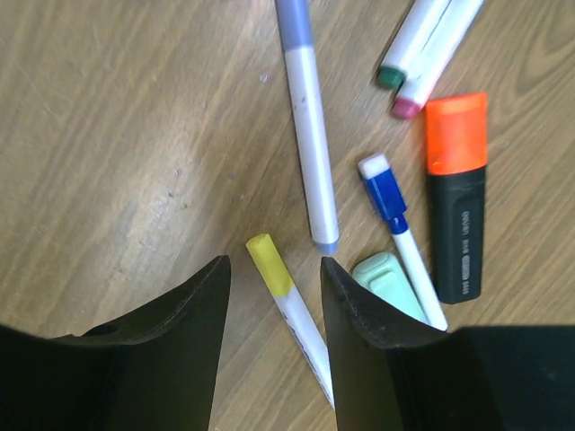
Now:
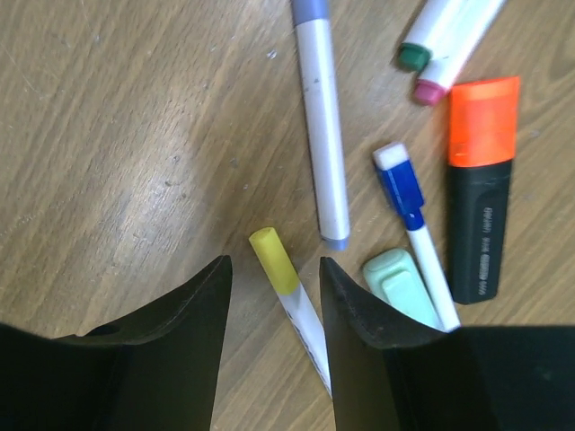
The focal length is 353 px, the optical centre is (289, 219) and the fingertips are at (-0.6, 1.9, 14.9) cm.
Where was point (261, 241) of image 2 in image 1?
[257, 247]
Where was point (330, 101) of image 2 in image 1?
[316, 118]
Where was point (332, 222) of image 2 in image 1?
[322, 227]
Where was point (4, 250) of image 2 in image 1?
[21, 258]
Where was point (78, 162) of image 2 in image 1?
[90, 177]
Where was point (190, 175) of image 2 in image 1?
[192, 186]
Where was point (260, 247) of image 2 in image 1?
[257, 252]
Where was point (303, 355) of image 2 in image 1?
[299, 355]
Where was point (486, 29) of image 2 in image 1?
[454, 51]
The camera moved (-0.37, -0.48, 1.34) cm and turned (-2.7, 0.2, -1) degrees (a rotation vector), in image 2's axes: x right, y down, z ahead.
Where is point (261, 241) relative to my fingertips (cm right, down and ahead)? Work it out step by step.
In image 1: (257, 247)
Lens distortion: small, but the shift is too small to rely on once the turn is undone
Depth by eye ≈ 15.4 cm
Right of the camera = (x − centre x) × depth / focal length = (261 − 289) × 15.4 / 353 = -1.2 cm
Down from the camera = (y − centre y) × depth / focal length = (241 − 219) × 15.4 / 353 = 1.0 cm
From the fingertips = (right, down, depth) − fingertips = (-1.2, 1.0, 15.4) − (-0.6, 1.9, 14.9) = (-0.6, -0.9, 0.5) cm
Between the fingers? maybe
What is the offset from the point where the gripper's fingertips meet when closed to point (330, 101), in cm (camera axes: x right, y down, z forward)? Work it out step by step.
In image 1: (316, 118)
Lens distortion: small
With the camera's turn undone = (316, 118) rotated by (2.7, -0.2, 1) degrees = (317, 100)
Shift in x = 317 − 330 = -13 px
Pixels from centre = 317 − 289 = 28 px
Depth = (focal length × move right − pixels from centre × move ahead) / shift = (353 × (-0.37) − 28 × 1.34) / (-13) = (-130.61 − 37.52) / (-13) = -168.13 / (-13) = 12.9 cm
Right of the camera = (x − centre x) × depth / focal length = (330 − 289) × 12.9 / 353 = 1.5 cm
Down from the camera = (y − centre y) × depth / focal length = (101 − 219) × 12.9 / 353 = -4.3 cm
From the fingertips = (right, down, depth) − fingertips = (1.5, -4.3, 12.9) − (-0.6, 1.9, 14.9) = (2.1, -6.2, -2.0) cm
Between the fingers? no
